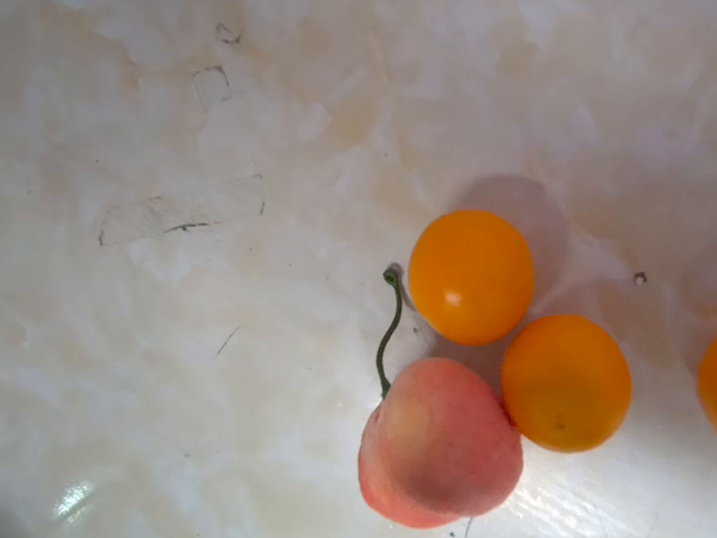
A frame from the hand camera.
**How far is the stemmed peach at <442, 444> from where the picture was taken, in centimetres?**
about 11.1 centimetres

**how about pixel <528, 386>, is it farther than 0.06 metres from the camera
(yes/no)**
yes

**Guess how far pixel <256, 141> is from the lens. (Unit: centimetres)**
about 17.3 centimetres

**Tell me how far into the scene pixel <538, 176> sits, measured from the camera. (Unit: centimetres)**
about 13.6 centimetres

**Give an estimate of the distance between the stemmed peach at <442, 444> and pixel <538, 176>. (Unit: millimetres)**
about 73 millimetres

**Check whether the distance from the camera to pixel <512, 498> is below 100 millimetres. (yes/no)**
no

